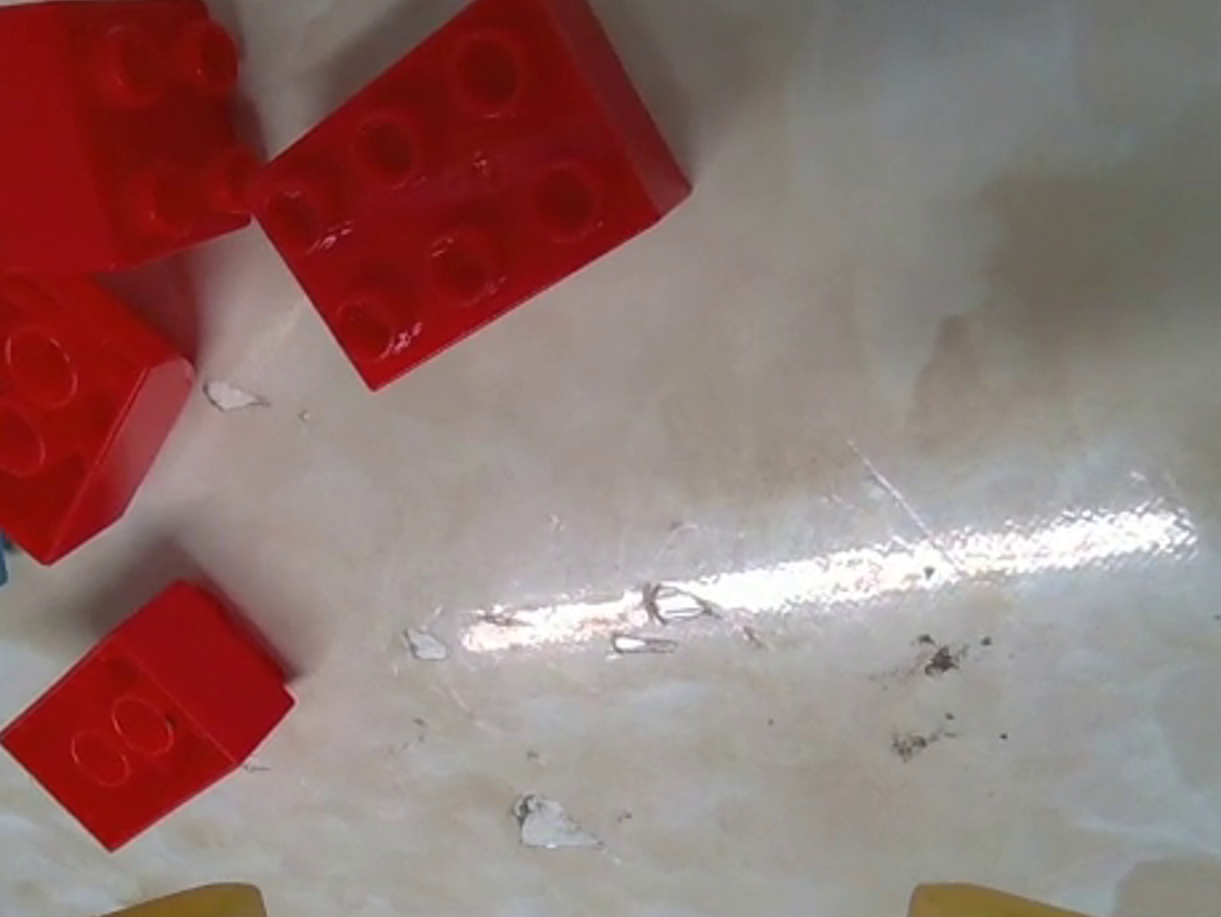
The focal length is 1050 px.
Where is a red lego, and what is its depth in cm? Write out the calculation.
Location: (502, 155)
Edges: (296, 275), (625, 72)
Size in the image = sqrt((625 - 296)**2 + (275 - 72)**2) = 387 px
Actual size ~ 4.9 cm
Distance from the camera = focal length * actual size / size in the image = 1050 * 4.9 / 387 = 13.3 cm
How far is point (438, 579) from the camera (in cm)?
18.1
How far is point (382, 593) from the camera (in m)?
0.185
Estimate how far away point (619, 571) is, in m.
0.169
